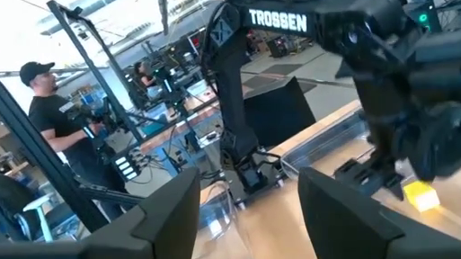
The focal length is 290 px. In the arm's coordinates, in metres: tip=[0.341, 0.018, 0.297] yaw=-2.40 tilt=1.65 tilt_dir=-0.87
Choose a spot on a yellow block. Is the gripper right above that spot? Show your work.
Yellow block: pixel (420, 192)
Where the gripper would land: below the picture
Gap right in the picture ~ 0.162 m
Gap up in the picture ~ 0.287 m
Picture right, in the arm's axes = (cos(yaw), sin(yaw)) = (cos(-2.40), sin(-2.40)) = (-0.737, -0.675)
Picture up, in the arm's axes = (-sin(yaw), cos(yaw)) = (0.675, -0.737)
Move = gap right * picture right + gap up * picture up = 0.162 * (-0.737, -0.675) + 0.287 * (0.675, -0.737) = (0.074, -0.321) m
Target = tip + move = (0.341, 0.018) + (0.074, -0.321) = (0.415, -0.303) m
Distance to move = sqrt(0.074**2 + (-0.321)**2) = 0.329 m
Lined up (within 0.02 m)? 0.329 >= 0.02, so no
